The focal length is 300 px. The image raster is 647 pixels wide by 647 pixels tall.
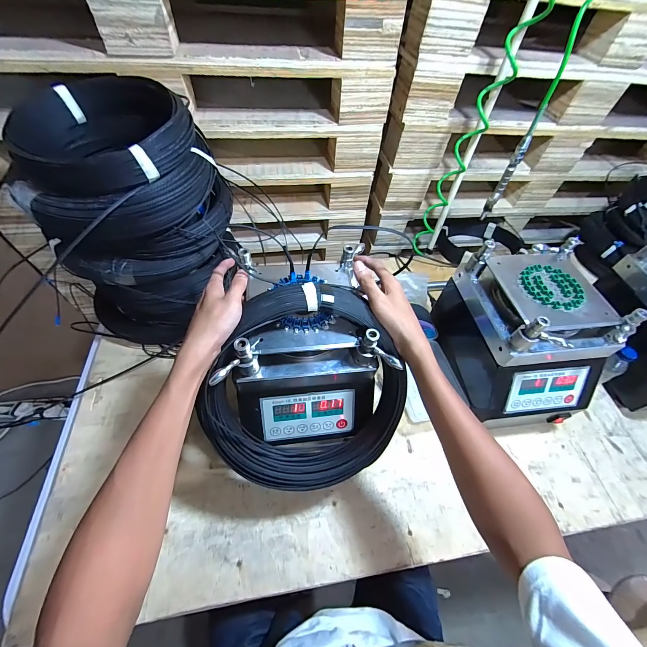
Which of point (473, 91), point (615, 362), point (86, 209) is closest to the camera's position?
point (86, 209)

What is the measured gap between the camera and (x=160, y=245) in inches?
21.82

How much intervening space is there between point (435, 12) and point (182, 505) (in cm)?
104.6

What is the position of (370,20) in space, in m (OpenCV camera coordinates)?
(0.093, -0.601, 0.585)

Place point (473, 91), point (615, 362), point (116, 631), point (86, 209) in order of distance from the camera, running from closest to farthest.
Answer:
point (116, 631), point (86, 209), point (615, 362), point (473, 91)

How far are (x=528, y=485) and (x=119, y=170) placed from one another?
698mm

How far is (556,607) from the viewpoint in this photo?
9.48 inches

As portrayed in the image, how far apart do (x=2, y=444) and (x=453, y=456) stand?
1780mm

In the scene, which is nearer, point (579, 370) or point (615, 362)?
point (579, 370)

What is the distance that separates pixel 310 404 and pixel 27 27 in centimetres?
131.0

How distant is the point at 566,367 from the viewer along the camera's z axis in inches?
20.95

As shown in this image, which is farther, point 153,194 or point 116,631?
point 153,194

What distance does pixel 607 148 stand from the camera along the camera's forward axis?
3.499 ft

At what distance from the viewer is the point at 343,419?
0.496 metres

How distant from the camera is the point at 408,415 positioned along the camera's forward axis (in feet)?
2.114

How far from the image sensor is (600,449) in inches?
24.99

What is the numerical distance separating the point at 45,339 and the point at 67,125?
109.7cm

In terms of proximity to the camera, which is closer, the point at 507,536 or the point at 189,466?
the point at 507,536

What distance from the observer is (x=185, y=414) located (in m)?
0.336

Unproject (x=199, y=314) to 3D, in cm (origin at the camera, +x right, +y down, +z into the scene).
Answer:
(-15.6, -1.1, 37.1)

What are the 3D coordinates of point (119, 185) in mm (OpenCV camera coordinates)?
(-327, -221, 474)

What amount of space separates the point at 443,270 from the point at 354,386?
60.2cm

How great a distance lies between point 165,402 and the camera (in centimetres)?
32.0
